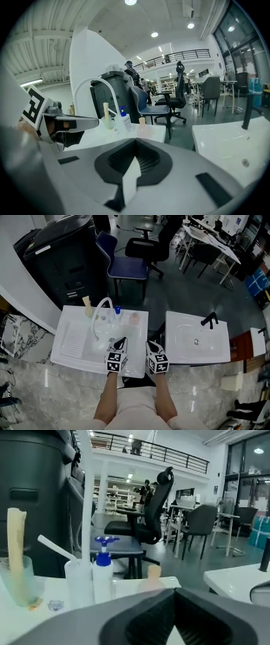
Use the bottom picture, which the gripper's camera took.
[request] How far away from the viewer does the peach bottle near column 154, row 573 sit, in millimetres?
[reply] Depth: 282 millimetres.
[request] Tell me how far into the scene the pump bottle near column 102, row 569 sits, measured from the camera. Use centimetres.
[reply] 24.5 centimetres, roughly.
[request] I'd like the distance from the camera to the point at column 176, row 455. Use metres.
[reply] Maybe 4.986 metres.
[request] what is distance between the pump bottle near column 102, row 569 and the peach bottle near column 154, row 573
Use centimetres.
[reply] It comes to 10.9 centimetres.
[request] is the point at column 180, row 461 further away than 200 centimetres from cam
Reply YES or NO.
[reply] YES
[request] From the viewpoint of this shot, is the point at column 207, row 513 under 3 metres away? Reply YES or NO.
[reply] YES
